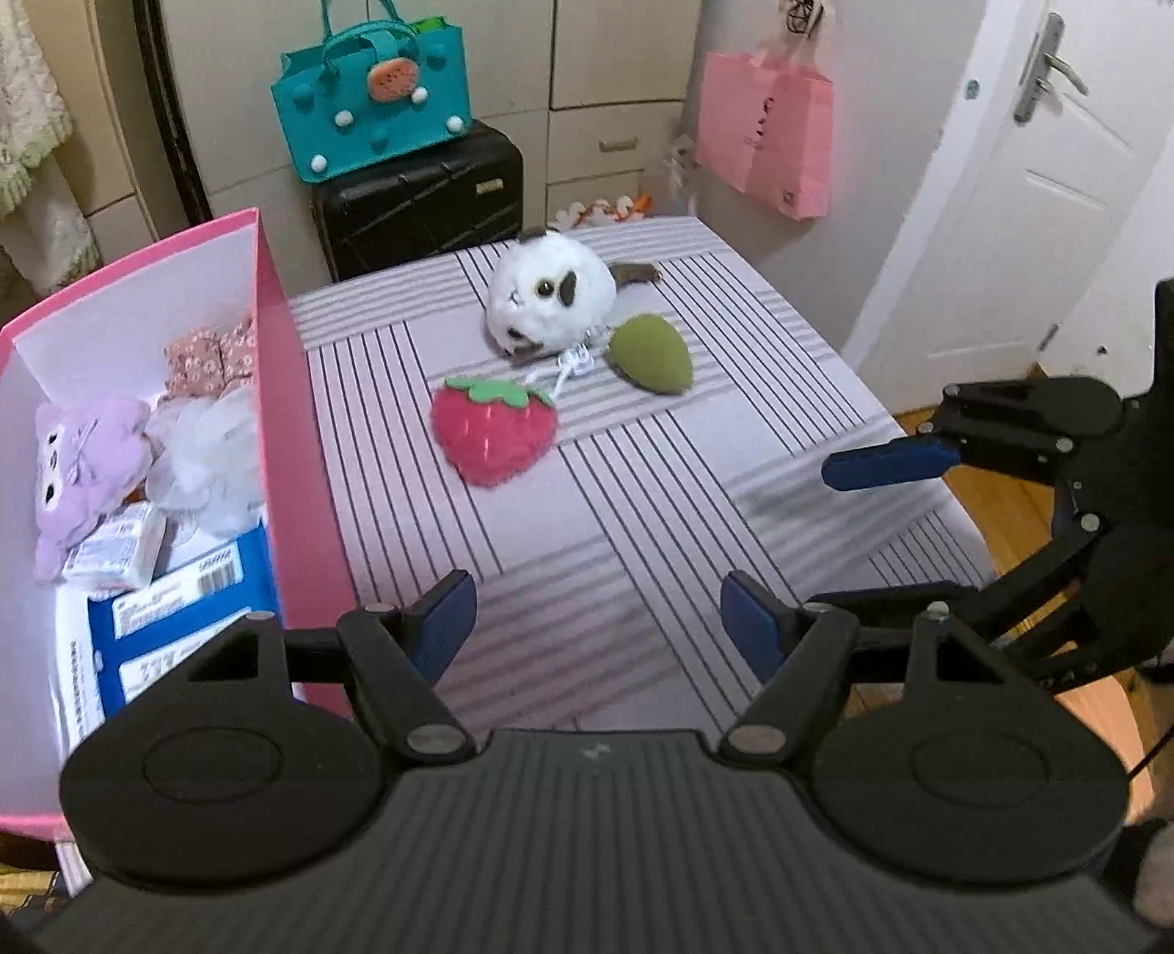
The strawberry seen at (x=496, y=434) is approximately 6.3 cm in width.
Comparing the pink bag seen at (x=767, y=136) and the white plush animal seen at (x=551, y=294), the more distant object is the pink bag.
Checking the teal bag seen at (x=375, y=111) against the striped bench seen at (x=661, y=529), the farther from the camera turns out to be the teal bag.
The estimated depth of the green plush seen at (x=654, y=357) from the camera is 31.5 cm.
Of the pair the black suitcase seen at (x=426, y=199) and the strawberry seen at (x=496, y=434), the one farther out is the black suitcase.
